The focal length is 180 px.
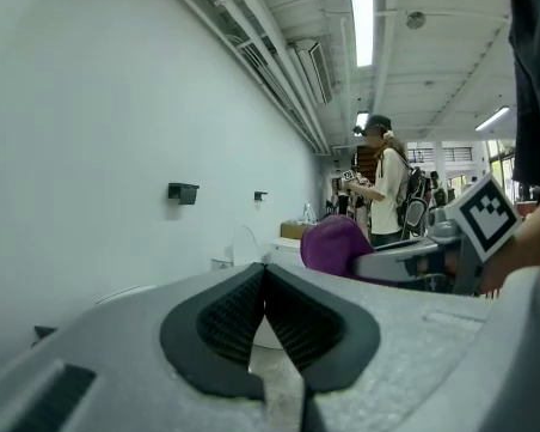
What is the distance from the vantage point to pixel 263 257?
2.432 meters

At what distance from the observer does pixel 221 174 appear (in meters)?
1.529

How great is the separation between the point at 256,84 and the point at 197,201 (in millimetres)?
1731

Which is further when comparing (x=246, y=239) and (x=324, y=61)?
(x=324, y=61)

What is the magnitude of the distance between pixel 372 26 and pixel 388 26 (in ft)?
0.872

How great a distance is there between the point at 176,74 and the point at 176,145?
522 millimetres

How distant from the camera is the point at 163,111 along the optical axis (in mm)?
911

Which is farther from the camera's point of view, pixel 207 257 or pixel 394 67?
pixel 394 67

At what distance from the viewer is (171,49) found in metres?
0.814

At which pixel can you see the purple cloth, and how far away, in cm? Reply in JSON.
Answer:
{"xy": [333, 244], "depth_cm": 20.9}

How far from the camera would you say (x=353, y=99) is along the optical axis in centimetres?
281.6

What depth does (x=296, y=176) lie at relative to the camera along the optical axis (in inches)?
143.80

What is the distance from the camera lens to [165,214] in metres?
1.064

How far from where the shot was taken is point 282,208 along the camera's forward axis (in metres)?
2.978

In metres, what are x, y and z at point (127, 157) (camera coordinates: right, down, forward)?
(-0.778, -0.284, 0.780)

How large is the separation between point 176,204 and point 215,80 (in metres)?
1.141

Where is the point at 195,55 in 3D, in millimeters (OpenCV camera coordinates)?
(-608, -1251, 1007)

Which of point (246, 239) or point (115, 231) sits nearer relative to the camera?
point (115, 231)
